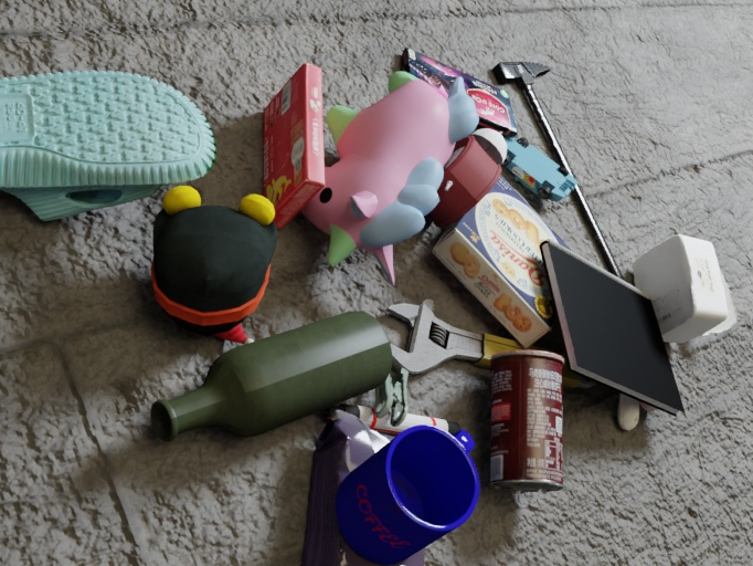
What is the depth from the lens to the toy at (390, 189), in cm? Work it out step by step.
Opposite edges: (424, 79), (329, 266)
Real size parallel to the image plane ≈ 19.9 cm
Apparent size = √((424 - 329)² + (266 - 79)²) = 210 px
Focal length ≈ 1010 px
Depth = focal length × real size / apparent size = 1010 × 19.9 / 210 = 95.7 cm
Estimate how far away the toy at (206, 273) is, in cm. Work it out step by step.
Opposite edges: (193, 187), (194, 331)
Real size parallel to the image plane ≈ 11.7 cm
Apparent size = √((194 - 193)² + (331 - 187)²) = 144 px
Depth = focal length × real size / apparent size = 1010 × 11.7 / 144 = 82.1 cm
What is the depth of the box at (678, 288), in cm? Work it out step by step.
Opposite edges: (675, 235), (709, 335)
Real size parallel to the image plane ≈ 12.7 cm
Apparent size = √((709 - 675)² + (335 - 235)²) = 106 px
Depth = focal length × real size / apparent size = 1010 × 12.7 / 106 = 121.0 cm
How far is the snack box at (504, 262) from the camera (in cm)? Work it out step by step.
Opposite edges: (451, 226), (551, 329)
Real size parallel to the image plane ≈ 15.2 cm
Apparent size = √((551 - 451)² + (329 - 226)²) = 144 px
Depth = focal length × real size / apparent size = 1010 × 15.2 / 144 = 106.6 cm
